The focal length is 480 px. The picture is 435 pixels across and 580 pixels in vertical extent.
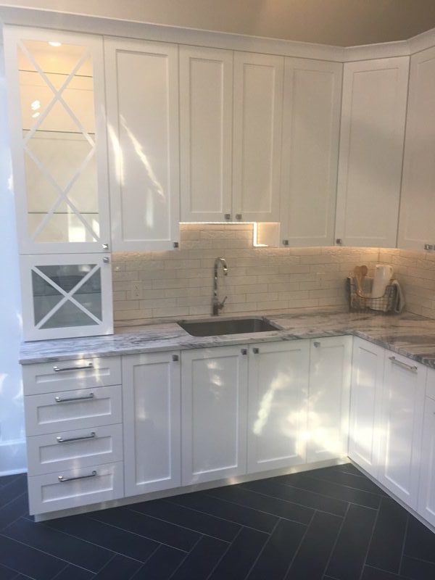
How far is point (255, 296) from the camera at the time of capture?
3344 mm

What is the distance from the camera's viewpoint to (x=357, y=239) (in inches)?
124

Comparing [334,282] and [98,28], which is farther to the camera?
[334,282]

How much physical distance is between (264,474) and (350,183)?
6.19 feet

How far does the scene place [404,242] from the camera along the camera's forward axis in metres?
3.05

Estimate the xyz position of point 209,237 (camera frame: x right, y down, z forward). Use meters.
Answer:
(-0.05, -0.34, 3.17)

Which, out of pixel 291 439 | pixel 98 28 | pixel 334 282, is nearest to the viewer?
pixel 98 28

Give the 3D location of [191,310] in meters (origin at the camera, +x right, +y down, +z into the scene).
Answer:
(-0.17, 0.14, 3.20)

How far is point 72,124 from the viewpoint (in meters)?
2.50

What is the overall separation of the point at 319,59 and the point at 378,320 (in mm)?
1664

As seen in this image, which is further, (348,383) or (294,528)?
(348,383)

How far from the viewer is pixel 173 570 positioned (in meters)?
2.20

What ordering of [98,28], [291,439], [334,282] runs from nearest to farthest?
[98,28], [291,439], [334,282]

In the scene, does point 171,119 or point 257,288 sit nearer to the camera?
point 171,119

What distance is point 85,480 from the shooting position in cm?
253

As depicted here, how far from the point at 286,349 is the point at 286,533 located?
955 millimetres

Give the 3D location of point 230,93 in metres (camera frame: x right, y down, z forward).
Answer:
(0.07, -1.12, 2.77)

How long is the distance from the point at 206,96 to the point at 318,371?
1.72m

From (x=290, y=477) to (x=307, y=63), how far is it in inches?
98.7

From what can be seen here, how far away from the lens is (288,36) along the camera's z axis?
2.86 meters

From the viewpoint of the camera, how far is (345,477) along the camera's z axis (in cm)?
294

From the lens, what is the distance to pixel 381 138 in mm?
3021

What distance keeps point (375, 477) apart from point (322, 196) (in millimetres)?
1714
